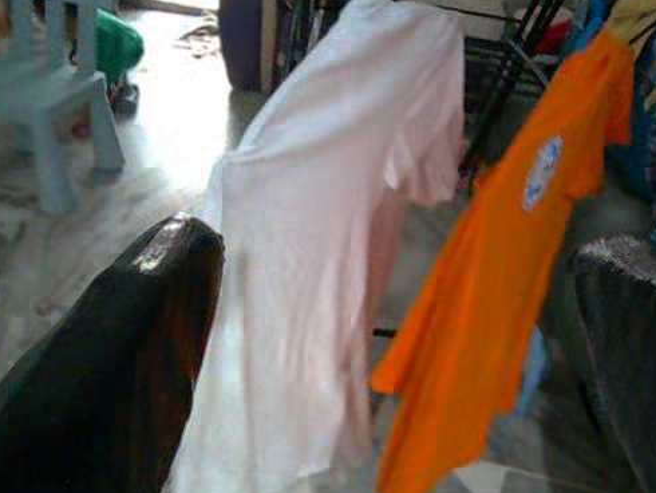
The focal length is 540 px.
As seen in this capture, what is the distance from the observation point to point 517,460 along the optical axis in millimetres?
1009

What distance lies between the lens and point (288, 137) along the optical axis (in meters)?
0.44

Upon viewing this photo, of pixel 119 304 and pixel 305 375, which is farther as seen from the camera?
pixel 305 375

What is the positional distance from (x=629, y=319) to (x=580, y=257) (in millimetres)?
21

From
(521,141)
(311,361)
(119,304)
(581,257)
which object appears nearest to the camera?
(119,304)

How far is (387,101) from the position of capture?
51.5 centimetres

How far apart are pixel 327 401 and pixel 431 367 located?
0.15 meters

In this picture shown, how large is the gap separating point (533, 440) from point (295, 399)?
65.9 centimetres

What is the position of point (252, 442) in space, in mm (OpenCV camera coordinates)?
(-75, 196, 559)

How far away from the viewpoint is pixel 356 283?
58.1 cm

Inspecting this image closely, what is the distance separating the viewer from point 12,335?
3.504 feet

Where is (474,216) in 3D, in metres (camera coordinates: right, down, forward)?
(0.134, -0.028, 0.493)

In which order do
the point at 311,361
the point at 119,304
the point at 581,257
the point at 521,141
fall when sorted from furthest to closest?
the point at 311,361 → the point at 521,141 → the point at 581,257 → the point at 119,304

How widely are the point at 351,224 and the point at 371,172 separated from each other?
0.06 meters

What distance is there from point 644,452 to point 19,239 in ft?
4.64

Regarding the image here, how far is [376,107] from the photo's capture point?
50.5 centimetres

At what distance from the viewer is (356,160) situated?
0.51m

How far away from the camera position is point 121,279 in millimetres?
75

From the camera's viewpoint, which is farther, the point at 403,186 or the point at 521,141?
the point at 403,186

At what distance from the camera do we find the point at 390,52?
19.52 inches

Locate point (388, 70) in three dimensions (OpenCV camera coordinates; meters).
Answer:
(0.057, -0.165, 0.503)

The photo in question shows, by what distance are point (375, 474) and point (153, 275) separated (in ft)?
3.18
